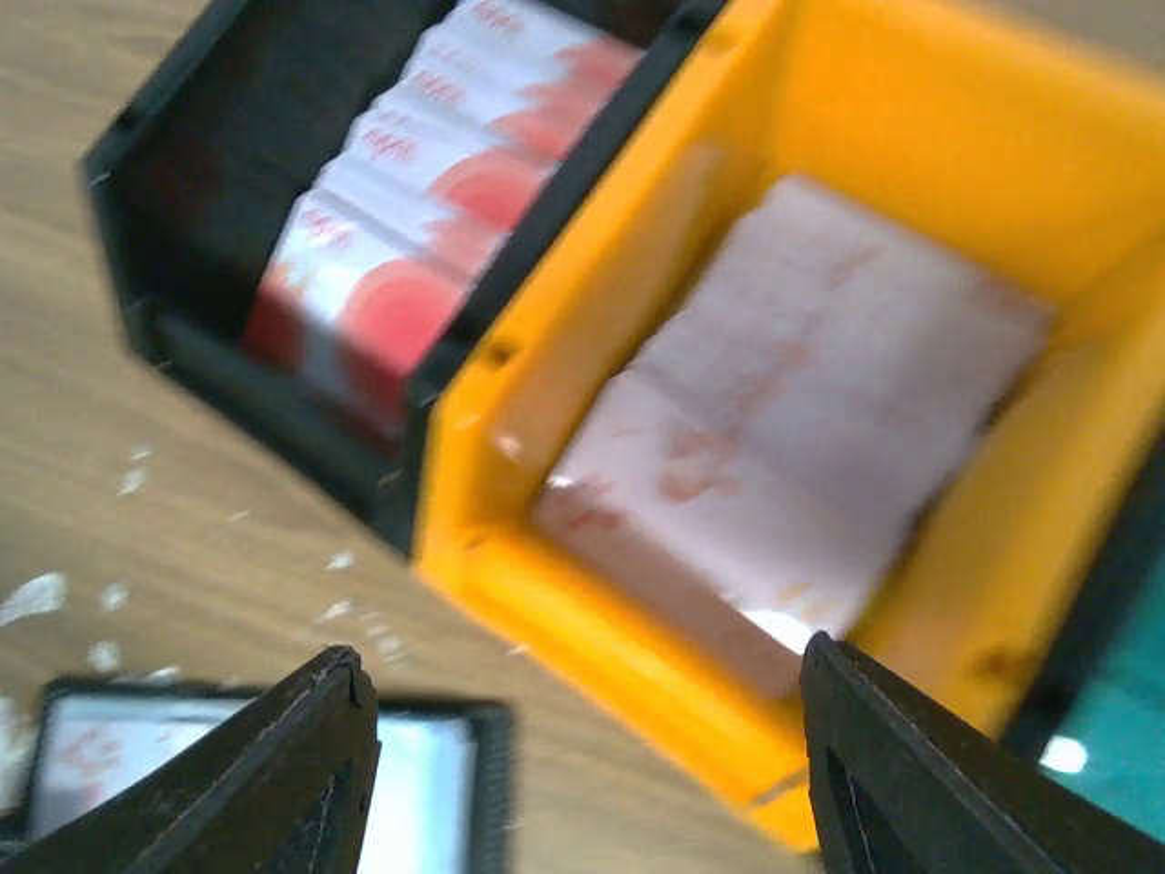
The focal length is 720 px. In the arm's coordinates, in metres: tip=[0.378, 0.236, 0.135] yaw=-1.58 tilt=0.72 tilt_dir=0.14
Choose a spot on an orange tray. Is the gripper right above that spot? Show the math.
Orange tray: pixel (599, 603)
Going straight down, the gripper lands at: (632, 658)
Error right in the image ≈ -0.007 m
Error up in the image ≈ 0.013 m
Image right, in the arm's axes = (cos(yaw), sin(yaw)) = (cos(-1.58), sin(-1.58)) = (-0.009, -1.000)
Image up, in the arm's axes = (-sin(yaw), cos(yaw)) = (1.000, -0.009)
Move = error right · image right + error up · image up = -0.007 · (-0.009, -1.000) + 0.013 · (1.000, -0.009) = (0.013, 0.007) m
Target = tip + move = (0.378, 0.236) + (0.013, 0.007) = (0.391, 0.243) m
Length of the move = √(0.013² + 0.007²) = 0.015 m
Lined up (within 0.02 m)? 0.015 < 0.02, so yes
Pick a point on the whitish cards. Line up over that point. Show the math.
Whitish cards: pixel (801, 437)
Going straight down, the gripper lands at: (632, 658)
Error right in the image ≈ 0.047 m
Error up in the image ≈ 0.057 m
Image right, in the arm's axes = (cos(yaw), sin(yaw)) = (cos(-1.58), sin(-1.58)) = (-0.009, -1.000)
Image up, in the arm's axes = (-sin(yaw), cos(yaw)) = (1.000, -0.009)
Move = error right · image right + error up · image up = 0.047 · (-0.009, -1.000) + 0.057 · (1.000, -0.009) = (0.057, -0.048) m
Target = tip + move = (0.378, 0.236) + (0.057, -0.048) = (0.435, 0.188) m
Length of the move = √(0.057² + (-0.048)²) = 0.075 m
Lined up before the move (within 0.02 m)? 0.075 ≥ 0.02, so no
